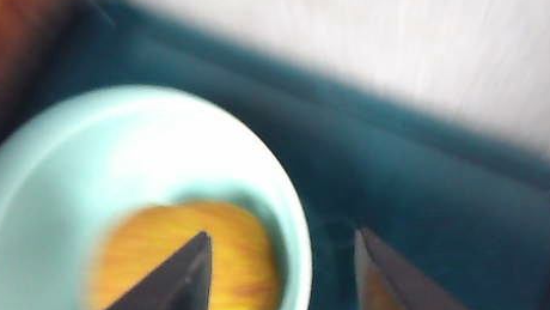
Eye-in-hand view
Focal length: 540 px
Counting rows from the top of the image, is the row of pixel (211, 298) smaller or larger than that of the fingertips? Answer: Larger.
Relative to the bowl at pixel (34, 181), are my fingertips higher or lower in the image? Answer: Lower.
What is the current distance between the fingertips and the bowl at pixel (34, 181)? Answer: About 12cm.
